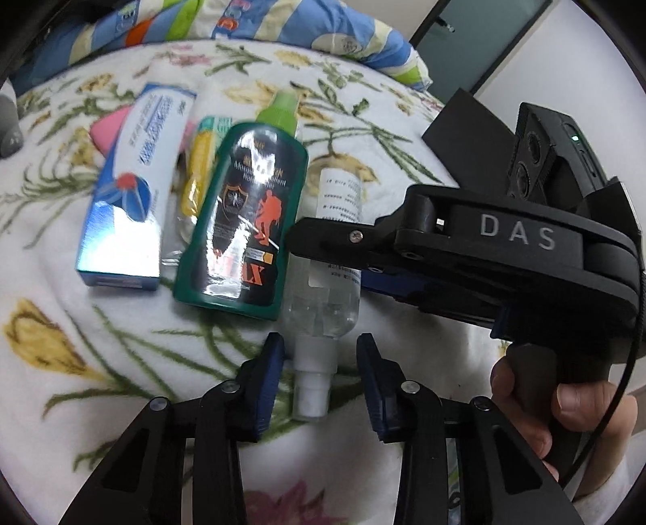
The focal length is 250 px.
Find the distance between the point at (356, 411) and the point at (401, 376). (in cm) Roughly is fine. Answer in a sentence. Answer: The distance is about 4 cm.
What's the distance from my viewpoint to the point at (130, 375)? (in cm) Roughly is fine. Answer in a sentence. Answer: The depth is 8 cm.
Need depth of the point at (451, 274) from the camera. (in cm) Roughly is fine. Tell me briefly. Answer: Roughly 7 cm from the viewpoint.
